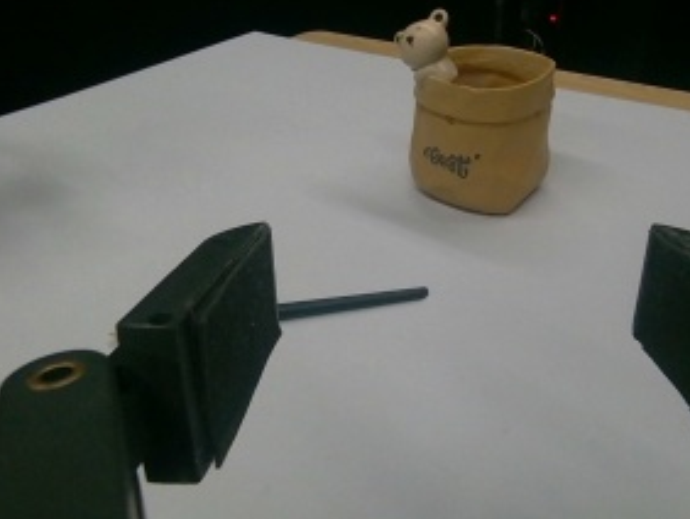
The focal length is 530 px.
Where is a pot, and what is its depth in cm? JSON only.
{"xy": [483, 130], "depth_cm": 28.1}
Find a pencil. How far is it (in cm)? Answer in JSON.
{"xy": [351, 304], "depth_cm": 25.7}
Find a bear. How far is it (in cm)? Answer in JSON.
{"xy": [424, 45], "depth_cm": 27.9}
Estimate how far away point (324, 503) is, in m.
0.182
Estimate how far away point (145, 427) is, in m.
0.070
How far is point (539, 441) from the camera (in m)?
0.195
